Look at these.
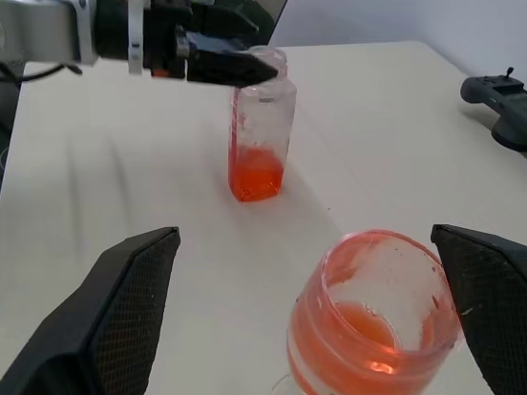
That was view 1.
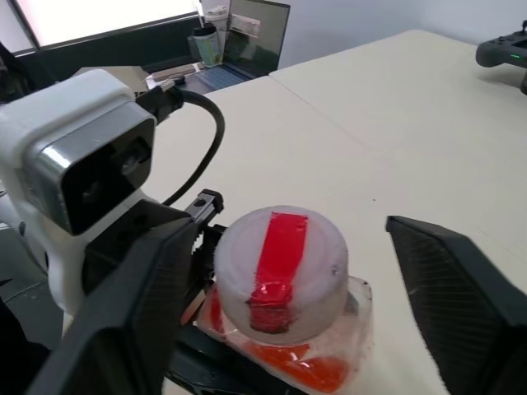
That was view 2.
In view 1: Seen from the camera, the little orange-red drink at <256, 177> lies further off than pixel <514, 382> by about 32.0 centimeters.
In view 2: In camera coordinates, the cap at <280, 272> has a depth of 9.2 centimeters.
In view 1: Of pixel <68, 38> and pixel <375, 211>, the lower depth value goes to pixel <68, 38>.
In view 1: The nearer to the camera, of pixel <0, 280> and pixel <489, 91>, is pixel <0, 280>.
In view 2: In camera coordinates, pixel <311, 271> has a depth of 9.2 centimeters.
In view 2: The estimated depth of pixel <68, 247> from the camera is 12.5 centimeters.
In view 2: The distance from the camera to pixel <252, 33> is 94.9 centimeters.
